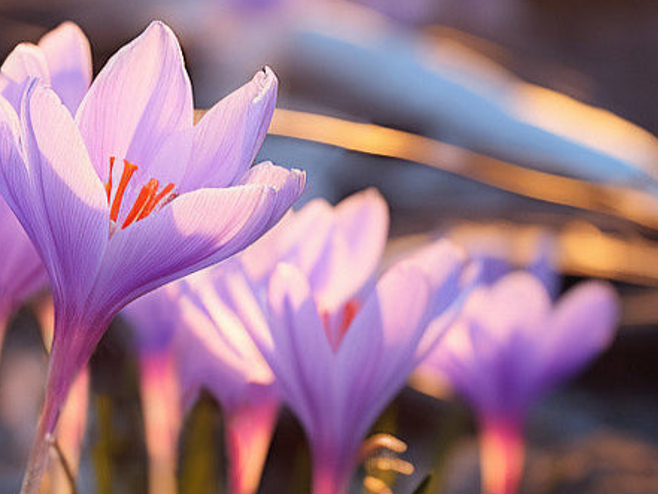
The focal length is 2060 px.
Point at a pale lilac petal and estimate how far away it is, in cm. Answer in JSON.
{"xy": [193, 235], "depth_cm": 27.9}
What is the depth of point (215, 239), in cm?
28.0
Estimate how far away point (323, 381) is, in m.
0.330
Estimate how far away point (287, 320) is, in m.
0.323
